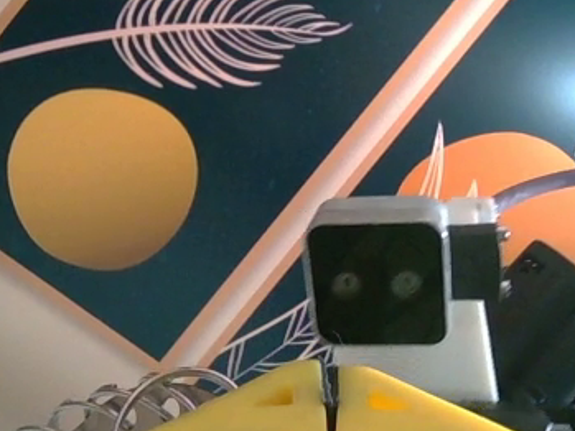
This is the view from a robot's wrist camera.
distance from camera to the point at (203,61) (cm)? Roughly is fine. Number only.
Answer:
61
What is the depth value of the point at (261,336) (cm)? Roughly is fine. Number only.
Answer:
67
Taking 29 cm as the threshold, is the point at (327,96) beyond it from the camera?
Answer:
yes
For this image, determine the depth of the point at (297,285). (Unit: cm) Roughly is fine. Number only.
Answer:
67
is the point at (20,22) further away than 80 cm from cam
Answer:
no
